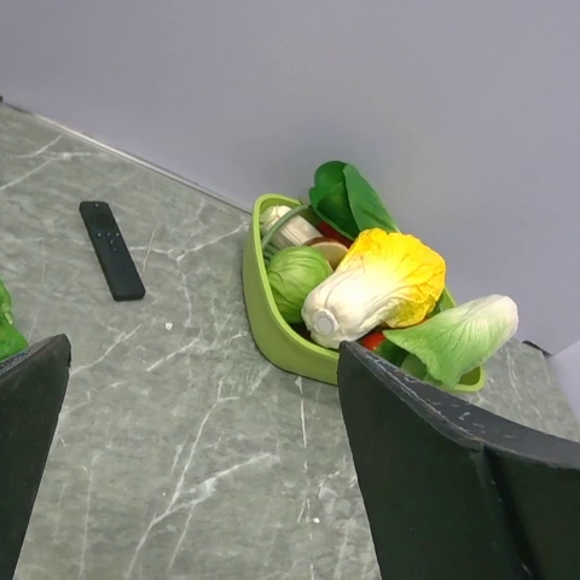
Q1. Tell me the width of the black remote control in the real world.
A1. around 0.040 m

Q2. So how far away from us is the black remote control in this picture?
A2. around 0.559 m

